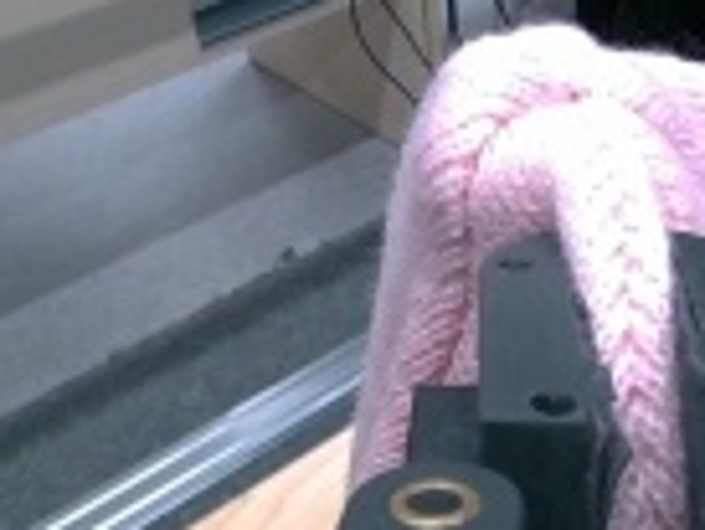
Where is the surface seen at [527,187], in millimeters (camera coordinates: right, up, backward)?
(19, 8, -115)

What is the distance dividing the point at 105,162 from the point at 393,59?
21.35 inches

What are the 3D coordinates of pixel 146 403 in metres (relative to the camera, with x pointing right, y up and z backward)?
(-0.262, -0.182, -1.511)

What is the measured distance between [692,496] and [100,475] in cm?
139.4

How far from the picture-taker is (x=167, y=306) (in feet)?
5.47

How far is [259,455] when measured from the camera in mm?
1406

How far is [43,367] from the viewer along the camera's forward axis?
1.59m

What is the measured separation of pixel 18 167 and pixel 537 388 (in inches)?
79.63

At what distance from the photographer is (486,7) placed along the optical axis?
2.23m

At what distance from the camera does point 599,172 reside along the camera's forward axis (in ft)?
0.35

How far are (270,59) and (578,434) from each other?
2.15m

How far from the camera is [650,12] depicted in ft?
5.02

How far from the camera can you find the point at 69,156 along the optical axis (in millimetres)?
2027

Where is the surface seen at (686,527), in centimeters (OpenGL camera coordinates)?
(2.6, -2.0, -8.4)

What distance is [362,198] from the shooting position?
1.83m

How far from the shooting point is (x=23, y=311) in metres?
1.69
